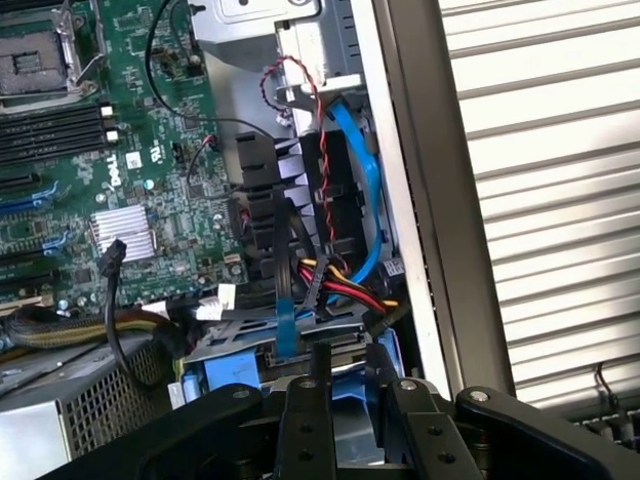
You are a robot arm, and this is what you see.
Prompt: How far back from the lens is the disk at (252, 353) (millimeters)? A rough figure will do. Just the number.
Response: 213

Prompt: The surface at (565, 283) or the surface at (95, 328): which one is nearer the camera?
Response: surface at (95, 328)

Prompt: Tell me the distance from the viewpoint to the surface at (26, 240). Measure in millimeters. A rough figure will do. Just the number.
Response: 338

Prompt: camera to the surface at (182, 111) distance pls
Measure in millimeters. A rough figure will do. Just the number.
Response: 347

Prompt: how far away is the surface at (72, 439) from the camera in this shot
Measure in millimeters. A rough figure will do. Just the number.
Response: 200

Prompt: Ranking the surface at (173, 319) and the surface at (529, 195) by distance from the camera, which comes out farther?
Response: surface at (529, 195)

